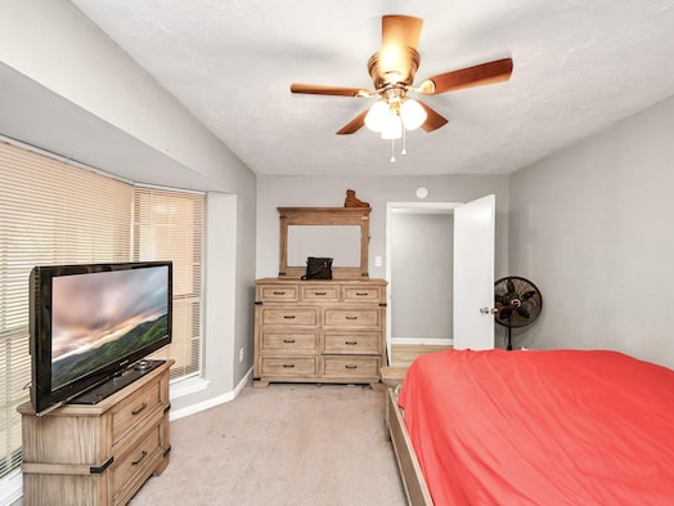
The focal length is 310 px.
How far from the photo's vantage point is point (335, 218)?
3606 millimetres

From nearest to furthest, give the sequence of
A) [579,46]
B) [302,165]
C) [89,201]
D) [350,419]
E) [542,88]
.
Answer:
1. [579,46]
2. [542,88]
3. [89,201]
4. [350,419]
5. [302,165]

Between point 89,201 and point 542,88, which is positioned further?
point 89,201

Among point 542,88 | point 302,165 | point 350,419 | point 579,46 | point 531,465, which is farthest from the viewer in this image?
point 302,165

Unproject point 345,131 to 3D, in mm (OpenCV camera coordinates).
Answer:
(49, -710, 1828)

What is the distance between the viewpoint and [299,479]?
1920 mm

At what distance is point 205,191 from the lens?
284cm

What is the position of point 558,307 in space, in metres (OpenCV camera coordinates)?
(1.95, 0.47, 2.77)

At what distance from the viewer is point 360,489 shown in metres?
1.84

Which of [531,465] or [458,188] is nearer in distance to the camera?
[531,465]

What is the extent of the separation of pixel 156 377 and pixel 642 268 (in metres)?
3.11

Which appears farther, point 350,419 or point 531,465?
point 350,419

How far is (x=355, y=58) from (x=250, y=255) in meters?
2.43

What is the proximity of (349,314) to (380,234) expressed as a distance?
1.02 m

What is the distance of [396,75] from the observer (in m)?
1.29

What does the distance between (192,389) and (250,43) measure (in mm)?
2669

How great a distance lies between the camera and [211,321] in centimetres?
293

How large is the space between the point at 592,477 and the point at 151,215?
291cm

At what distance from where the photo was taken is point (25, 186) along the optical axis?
161cm

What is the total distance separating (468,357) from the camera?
193 centimetres

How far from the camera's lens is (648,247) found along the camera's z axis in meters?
1.97

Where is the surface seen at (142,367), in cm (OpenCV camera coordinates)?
(-117, 69, 189)

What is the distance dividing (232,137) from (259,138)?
207 millimetres
